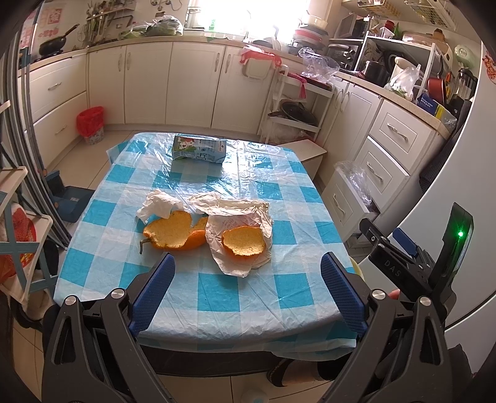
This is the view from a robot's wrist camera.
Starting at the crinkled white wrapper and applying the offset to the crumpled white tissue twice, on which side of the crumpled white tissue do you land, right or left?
Left
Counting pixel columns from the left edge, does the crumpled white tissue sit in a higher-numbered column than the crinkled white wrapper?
No
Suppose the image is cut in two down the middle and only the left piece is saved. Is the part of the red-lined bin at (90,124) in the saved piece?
Yes
